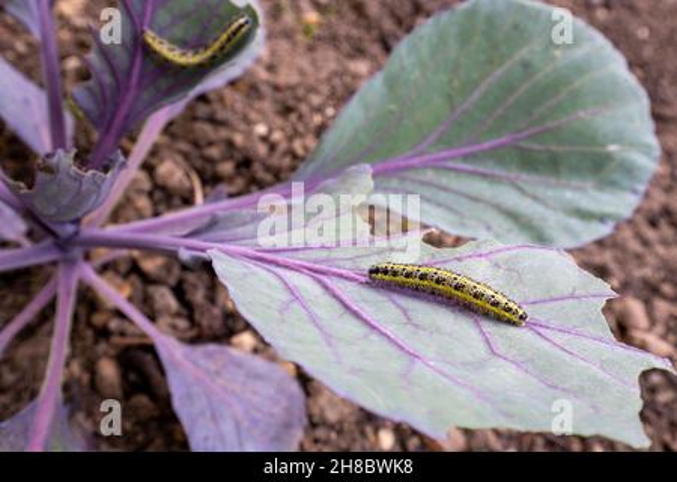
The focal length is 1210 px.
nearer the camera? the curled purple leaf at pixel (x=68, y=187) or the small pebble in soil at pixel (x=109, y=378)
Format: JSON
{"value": "curled purple leaf"}

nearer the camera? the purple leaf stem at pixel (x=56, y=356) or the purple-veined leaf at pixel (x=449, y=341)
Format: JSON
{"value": "purple-veined leaf"}

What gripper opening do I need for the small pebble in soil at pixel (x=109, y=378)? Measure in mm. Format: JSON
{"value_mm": 8}

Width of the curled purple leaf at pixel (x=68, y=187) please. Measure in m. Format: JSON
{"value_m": 0.017}

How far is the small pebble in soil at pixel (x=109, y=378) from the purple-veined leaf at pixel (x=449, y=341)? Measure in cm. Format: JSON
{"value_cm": 13.7}

